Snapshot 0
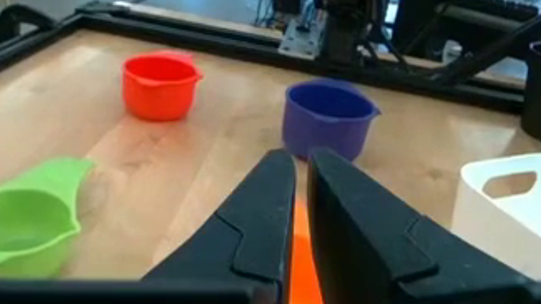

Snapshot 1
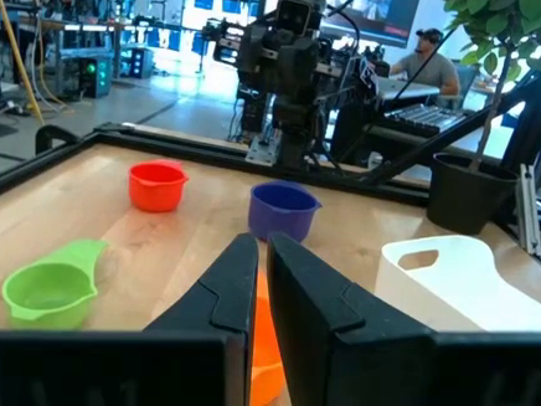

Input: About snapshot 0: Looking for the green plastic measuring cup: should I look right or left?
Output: left
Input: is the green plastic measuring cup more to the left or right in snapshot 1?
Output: left
